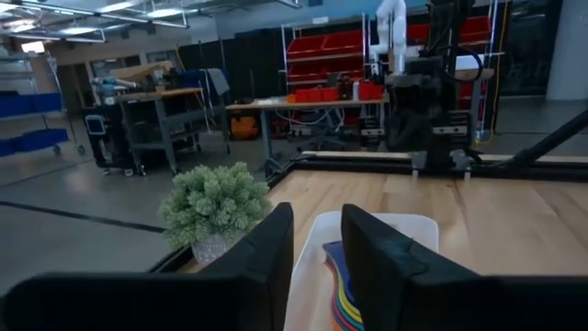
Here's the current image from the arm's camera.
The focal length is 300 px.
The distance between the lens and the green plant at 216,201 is 36 centimetres.
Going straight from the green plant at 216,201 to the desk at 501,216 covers 45 centimetres.
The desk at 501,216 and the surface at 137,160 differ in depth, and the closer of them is the desk at 501,216.
